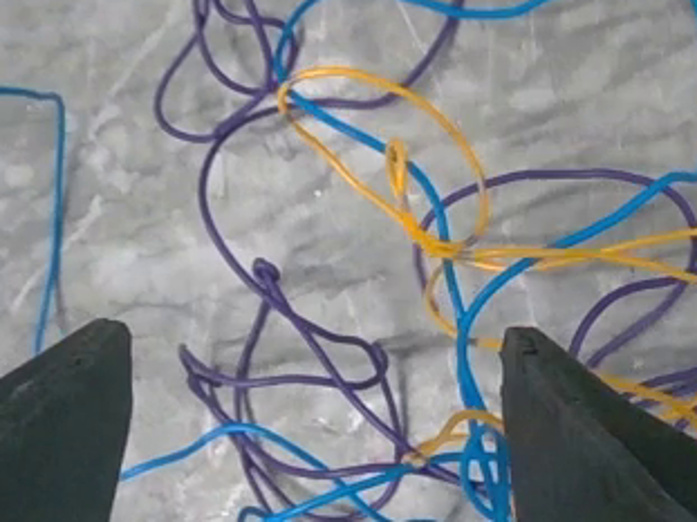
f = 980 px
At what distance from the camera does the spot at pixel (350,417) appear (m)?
0.248 m
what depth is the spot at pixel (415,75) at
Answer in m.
0.224 m
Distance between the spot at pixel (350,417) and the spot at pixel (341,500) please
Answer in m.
0.023 m
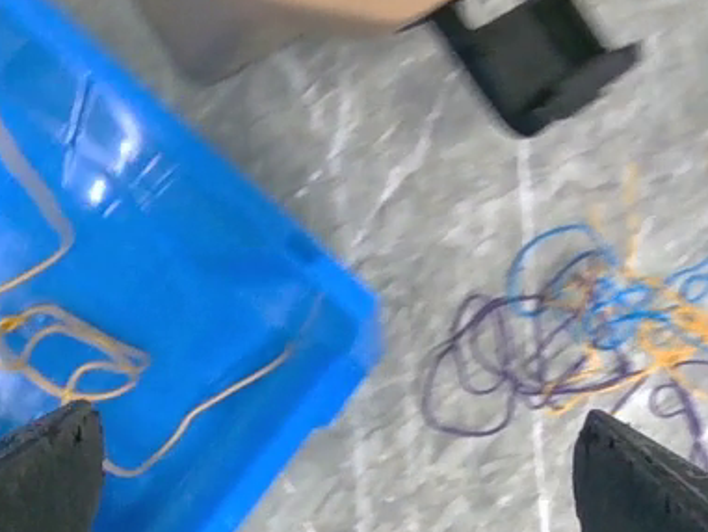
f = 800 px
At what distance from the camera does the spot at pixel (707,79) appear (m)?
0.483 m
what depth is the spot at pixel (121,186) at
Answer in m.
0.349 m
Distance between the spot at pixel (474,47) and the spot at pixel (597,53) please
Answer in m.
0.042 m
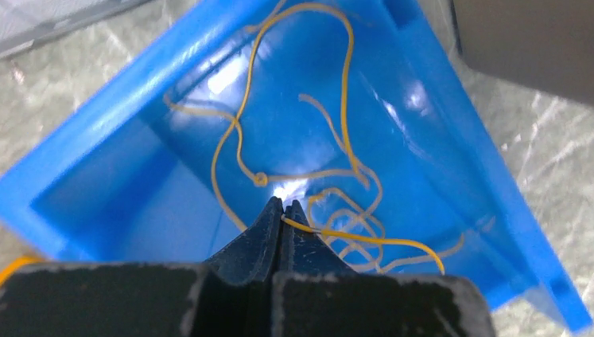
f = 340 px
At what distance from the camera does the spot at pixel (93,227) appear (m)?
0.136 m
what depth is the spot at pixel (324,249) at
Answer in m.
0.090 m
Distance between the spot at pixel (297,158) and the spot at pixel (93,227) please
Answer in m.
0.129 m
